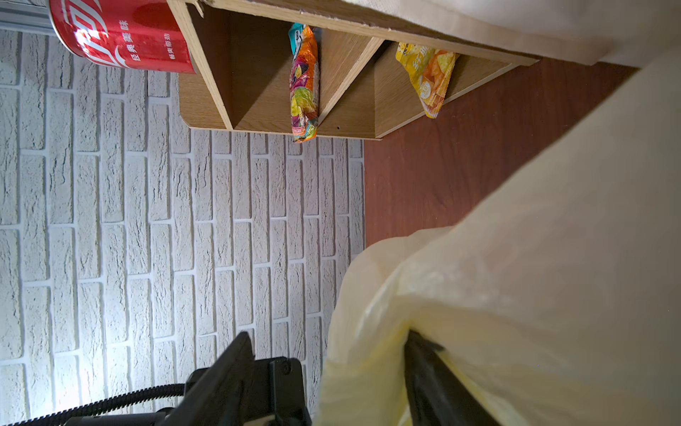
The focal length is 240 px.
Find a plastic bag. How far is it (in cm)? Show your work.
Position in the image: (303, 86)
Endpoints: (289, 82), (318, 82)
Span in pixels = 318 - 289 = 29 px
True span ≈ 4.7 cm
Depth = focal length × true span / span in pixels = 240 × 4.7 / 29 = 38.9 cm
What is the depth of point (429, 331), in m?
0.083
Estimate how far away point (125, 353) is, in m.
0.554
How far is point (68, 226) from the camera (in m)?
0.525
